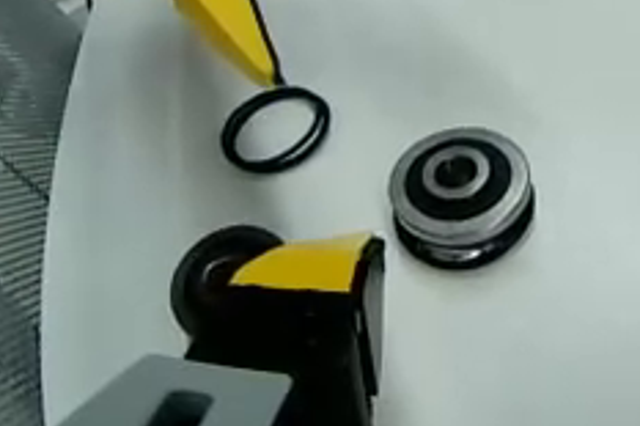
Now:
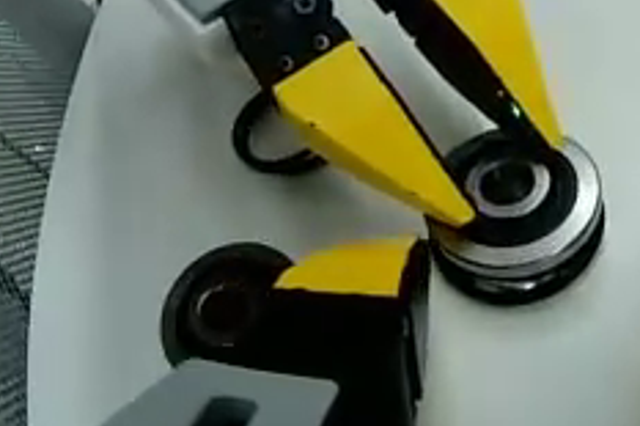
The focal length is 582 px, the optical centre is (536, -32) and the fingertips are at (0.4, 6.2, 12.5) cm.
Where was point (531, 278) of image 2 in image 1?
[475, 247]
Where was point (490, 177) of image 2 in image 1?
[443, 166]
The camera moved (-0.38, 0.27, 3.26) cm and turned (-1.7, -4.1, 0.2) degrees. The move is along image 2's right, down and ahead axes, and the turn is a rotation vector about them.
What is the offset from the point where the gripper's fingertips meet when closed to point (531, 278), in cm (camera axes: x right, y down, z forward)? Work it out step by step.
In image 1: (475, 247)
Lens distortion: too large to triangulate
Estimated depth ≈ 11.6 cm
Right of the camera ≈ -0.1 cm
Down from the camera ≈ 6.9 cm
Offset = (right, down, depth) − fingertips = (-0.1, 6.9, 11.6) − (0.4, 6.2, 12.5) = (-0.5, 0.7, -0.9) cm
Between the fingers? yes
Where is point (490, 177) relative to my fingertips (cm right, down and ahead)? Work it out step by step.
In image 1: (443, 166)
Lens distortion: small
Corrected for the turn = (443, 166) rotated by (1.7, 4.1, -0.2) degrees = (487, 146)
Shift in y = 146 − 177 = -31 px
Pixels from centre = 146 − (-32) = 178 px
Depth = (focal length × move down − pixels from centre × move ahead) / shift = (582 × 0.27 − 178 × 3.26) / (-31) = (157.14 − 580.28) / (-31) = -423.14 / (-31) = 13.6 cm
Right of the camera ≈ -1.1 cm
Down from the camera ≈ 5.1 cm
Offset = (right, down, depth) − fingertips = (-1.1, 5.1, 13.6) − (0.4, 6.2, 12.5) = (-1.5, -1.1, 1.1) cm
Between the fingers? maybe
